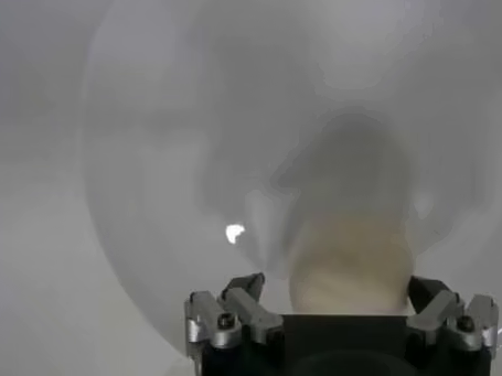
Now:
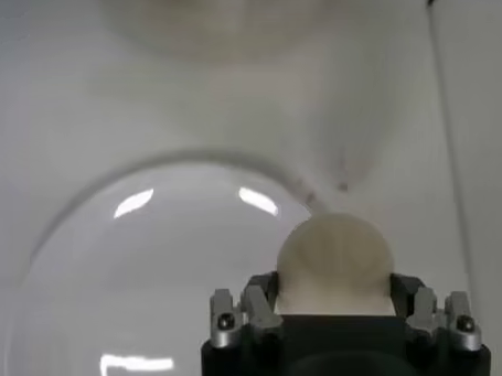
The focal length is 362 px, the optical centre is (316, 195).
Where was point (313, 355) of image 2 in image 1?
on the gripper
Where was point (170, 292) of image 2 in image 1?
[288, 151]
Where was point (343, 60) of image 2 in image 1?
out of view
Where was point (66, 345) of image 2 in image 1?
[147, 199]
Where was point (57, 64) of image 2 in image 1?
out of view
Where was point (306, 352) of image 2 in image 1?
on the gripper
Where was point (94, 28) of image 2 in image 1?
out of view
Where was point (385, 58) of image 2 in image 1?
out of view
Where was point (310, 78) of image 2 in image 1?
out of view
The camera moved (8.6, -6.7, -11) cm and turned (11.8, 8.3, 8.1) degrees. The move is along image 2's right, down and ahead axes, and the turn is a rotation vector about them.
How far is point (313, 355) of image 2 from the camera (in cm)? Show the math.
In image 1: it moves with the camera, so can't triangulate
Estimated depth ≈ 13.8 cm
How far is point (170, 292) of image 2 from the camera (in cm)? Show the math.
In image 1: (288, 151)
Lens distortion: small
Corrected for the turn = (288, 151) rotated by (-11.8, -8.3, -8.1) degrees = (234, 234)
Shift in x = 234 - 170 = 64 px
Pixels from centre = 234 - 316 = -82 px
Depth = (focal length * move right - pixels from centre * move ahead) / shift = (362 * 8.6 - (-82) * (-11)) / 64 = (3113.2 - 902) / 64 = 2211.2 / 64 = 34.5 cm
